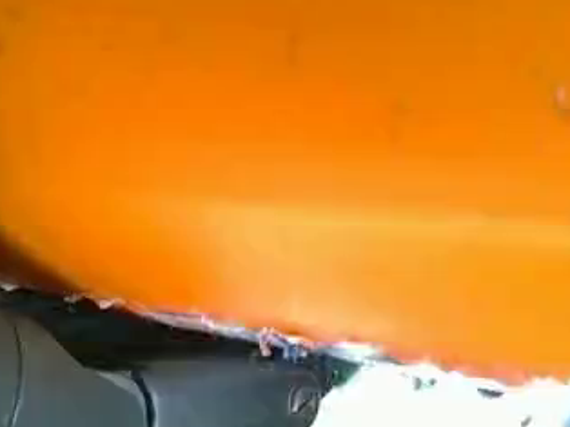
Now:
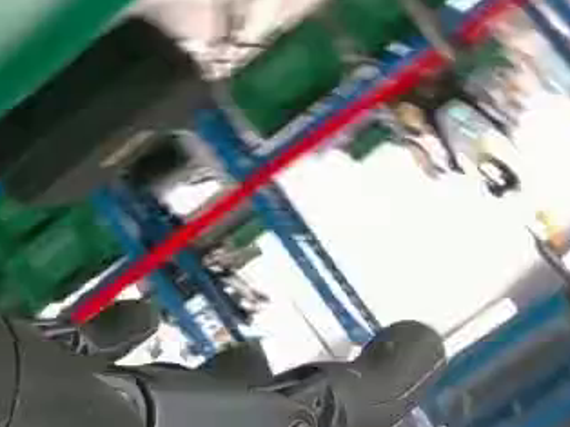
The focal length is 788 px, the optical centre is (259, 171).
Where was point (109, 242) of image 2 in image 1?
out of view
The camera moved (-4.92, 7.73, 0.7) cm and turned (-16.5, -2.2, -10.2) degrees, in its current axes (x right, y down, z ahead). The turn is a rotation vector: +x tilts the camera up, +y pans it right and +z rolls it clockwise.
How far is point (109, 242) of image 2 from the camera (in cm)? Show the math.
Match in image 1: out of view, so can't triangulate
Depth by eye: about 319.1 cm
